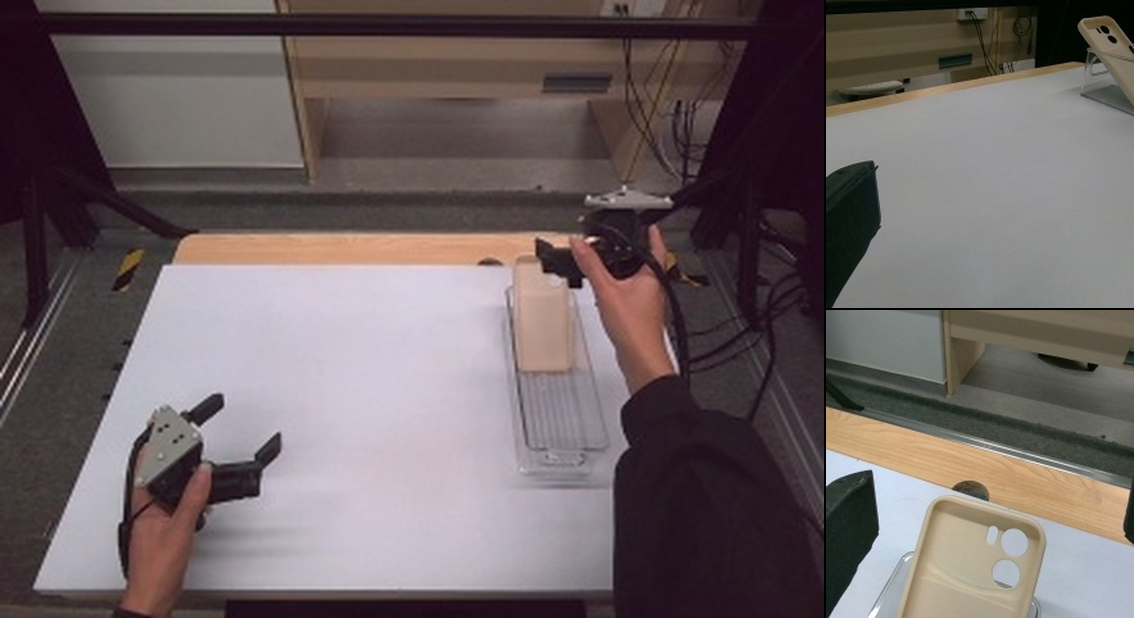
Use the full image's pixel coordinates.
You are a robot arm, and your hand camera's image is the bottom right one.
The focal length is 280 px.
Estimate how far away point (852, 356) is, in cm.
159.5
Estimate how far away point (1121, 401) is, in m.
1.59
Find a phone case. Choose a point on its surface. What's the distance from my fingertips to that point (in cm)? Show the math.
Where the fingertips would meet: at (998, 479), depth ≈ 11.2 cm
Phone case: at (971, 567), depth ≈ 18.7 cm
Ahead = object depth - fingertip depth = 18.7 - 11.2 = 7.5 cm
Right of the fingertips ≈ -1.2 cm
Down from the fingertips ≈ 6.3 cm
Total distance = √(ahead² + right² + down²) = √(7.5² + (-1.2)² + 6.3²) = 9.9 cm
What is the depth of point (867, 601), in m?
0.24
